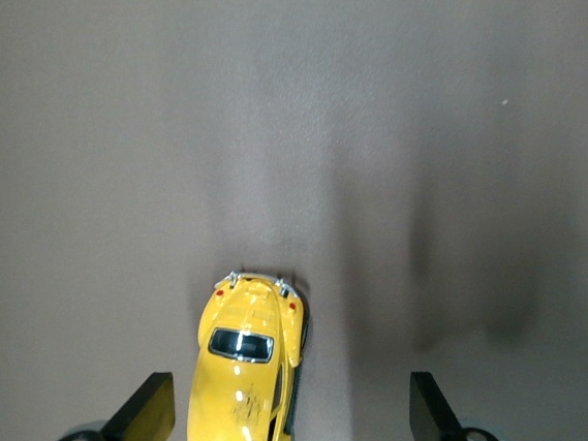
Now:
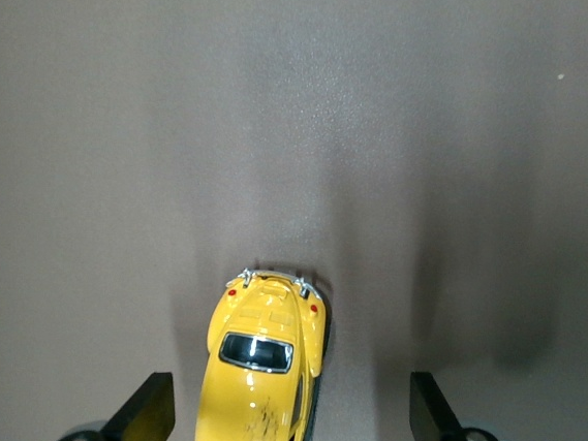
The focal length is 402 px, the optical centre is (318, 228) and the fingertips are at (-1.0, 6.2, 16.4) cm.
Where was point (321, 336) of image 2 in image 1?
[299, 330]
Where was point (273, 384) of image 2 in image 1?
[255, 373]
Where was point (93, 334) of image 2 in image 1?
[95, 331]
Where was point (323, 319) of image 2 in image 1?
[301, 315]
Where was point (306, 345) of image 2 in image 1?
[285, 338]
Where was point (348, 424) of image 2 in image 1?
[326, 410]
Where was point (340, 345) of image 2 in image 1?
[318, 338]
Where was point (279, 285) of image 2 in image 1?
[262, 286]
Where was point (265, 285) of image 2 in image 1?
[249, 286]
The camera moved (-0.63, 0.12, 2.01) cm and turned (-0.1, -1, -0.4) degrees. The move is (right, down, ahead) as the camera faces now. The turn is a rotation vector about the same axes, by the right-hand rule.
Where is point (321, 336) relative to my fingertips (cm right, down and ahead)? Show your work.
In image 1: (299, 330)
Lens distortion: small
Without the rotation = (299, 330) rotated by (0.1, 1, 0.4) degrees = (305, 329)
Shift in x = 305 - 321 = -16 px
Pixels from centre = 305 - 318 = -13 px
Depth = (focal length × move right - pixels from centre × move ahead) / shift = (402 × (-0.63) - (-13) × 2.01) / (-16) = (-253.26 - (-26.13)) / (-16) = -227.13 / (-16) = 14.2 cm
Right of the camera = (x - centre x) × depth / focal length = (321 - 318) × 14.2 / 402 = 0.1 cm
Down from the camera = (y - centre y) × depth / focal length = (336 - 228) × 14.2 / 402 = 3.8 cm
From the fingertips = (right, down, depth) - fingertips = (0.1, 3.8, 14.2) - (-1.0, 6.2, 16.4) = (1.1, -2.4, -2.2) cm
Between the fingers? no
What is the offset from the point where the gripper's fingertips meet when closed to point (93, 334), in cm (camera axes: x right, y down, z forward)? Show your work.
In image 1: (95, 331)
Lens distortion: small
Without the rotation = (95, 331) rotated by (0.1, 1, 0.4) degrees = (103, 328)
Shift in x = 103 - 93 = 10 px
Pixels from centre = 103 - 318 = -215 px
Depth = (focal length × move right - pixels from centre × move ahead) / shift = (402 × (-0.63) - (-215) × 2.01) / 10 = (-253.26 - (-432.15)) / 10 = 178.89 / 10 = 17.9 cm
Right of the camera = (x - centre x) × depth / focal length = (93 - 318) × 17.9 / 402 = -10.0 cm
Down from the camera = (y - centre y) × depth / focal length = (334 - 228) × 17.9 / 402 = 4.7 cm
From the fingertips = (right, down, depth) - fingertips = (-10.0, 4.7, 17.9) - (-1.0, 6.2, 16.4) = (-9.0, -1.5, 1.5) cm
Between the fingers? no
